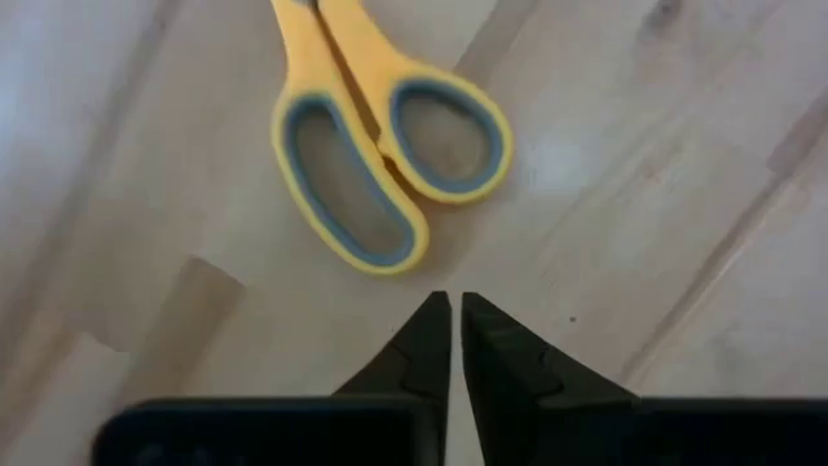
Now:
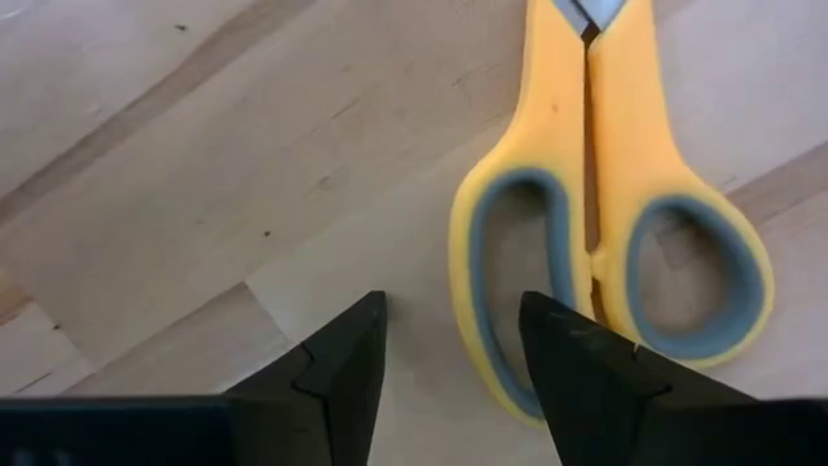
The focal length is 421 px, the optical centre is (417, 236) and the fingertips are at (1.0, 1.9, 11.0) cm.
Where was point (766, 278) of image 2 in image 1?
[496, 116]
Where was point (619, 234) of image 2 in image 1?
[383, 120]
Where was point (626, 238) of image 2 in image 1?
[388, 121]
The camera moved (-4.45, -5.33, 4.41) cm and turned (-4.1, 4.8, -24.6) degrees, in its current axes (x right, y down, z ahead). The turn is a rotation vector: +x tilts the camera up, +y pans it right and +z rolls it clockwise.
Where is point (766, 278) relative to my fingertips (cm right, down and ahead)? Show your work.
Same point in image 1: (496, 116)
Lens distortion: small
Without the rotation = (496, 116) rotated by (4.1, -4.8, 24.6) degrees = (511, 123)
Parallax in x = 511 - 766 = -255 px
Pixels from centre = 511 - 417 = 94 px
Depth = (focal length * move right - pixels from centre * move ahead) / parallax = (421 * (-4.45) - 94 * 4.41) / (-255) = (-1873.45 - 414.54) / (-255) = -2287.99 / (-255) = 9.0 cm
Right of the camera = (x - centre x) * depth / focal length = (766 - 417) * 9.0 / 421 = 7.5 cm
Down from the camera = (y - centre y) * depth / focal length = (278 - 236) * 9.0 / 421 = 0.9 cm
Offset = (right, down, depth) - fingertips = (7.5, 0.9, 9.0) - (1.0, 1.9, 11.0) = (6.5, -1.0, -2.0) cm
Is that point where the fingertips would close? no
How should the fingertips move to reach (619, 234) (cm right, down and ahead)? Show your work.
Same point in image 1: (383, 120)
Lens distortion: small
Without the rotation = (383, 120) rotated by (4.1, -4.8, 24.6) degrees = (407, 76)
Parallax in x = 407 - 619 = -212 px
Pixels from centre = 407 - 417 = -10 px
Depth = (focal length * move right - pixels from centre * move ahead) / parallax = (421 * (-4.45) - (-10) * 4.41) / (-212) = (-1873.45 - (-44.1)) / (-212) = -1829.35 / (-212) = 8.6 cm
Right of the camera = (x - centre x) * depth / focal length = (619 - 417) * 8.6 / 421 = 4.1 cm
Down from the camera = (y - centre y) * depth / focal length = (234 - 236) * 8.6 / 421 = 0.0 cm
Offset = (right, down, depth) - fingertips = (4.1, 0.0, 8.6) - (1.0, 1.9, 11.0) = (3.1, -1.9, -2.4) cm
Is that point where the fingertips would close? no
